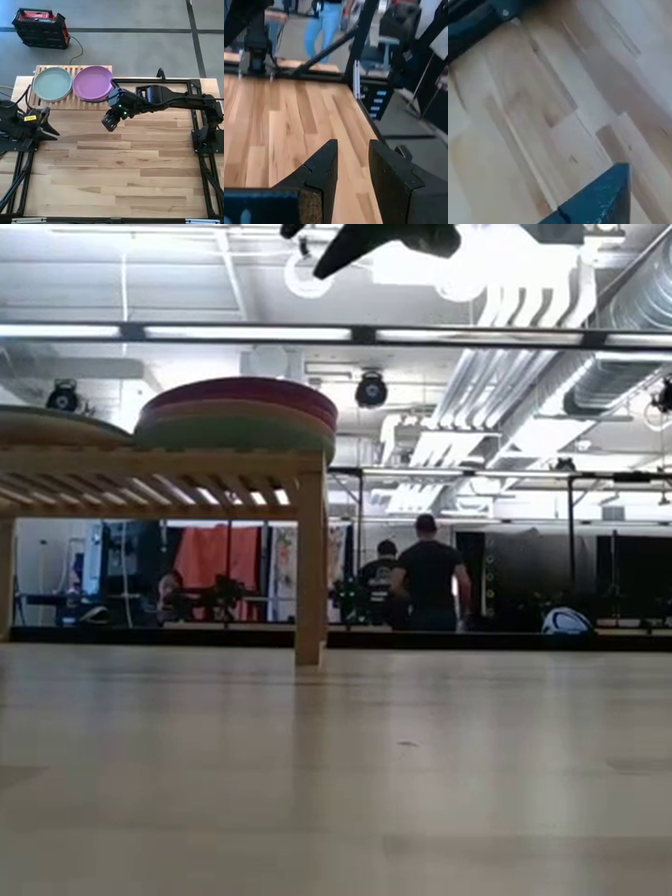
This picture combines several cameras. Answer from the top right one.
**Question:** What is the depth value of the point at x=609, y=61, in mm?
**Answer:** Around 461 mm.

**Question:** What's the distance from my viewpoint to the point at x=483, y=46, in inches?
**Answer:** Around 22.2 in.

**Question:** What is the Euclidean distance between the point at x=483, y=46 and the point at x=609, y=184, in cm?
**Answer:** Around 50.2 cm.

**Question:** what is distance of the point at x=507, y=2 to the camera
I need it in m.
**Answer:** Around 0.527 m.

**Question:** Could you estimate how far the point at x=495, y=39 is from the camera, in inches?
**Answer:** Around 21.9 in.

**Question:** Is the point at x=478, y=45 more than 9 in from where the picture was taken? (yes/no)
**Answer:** Yes.

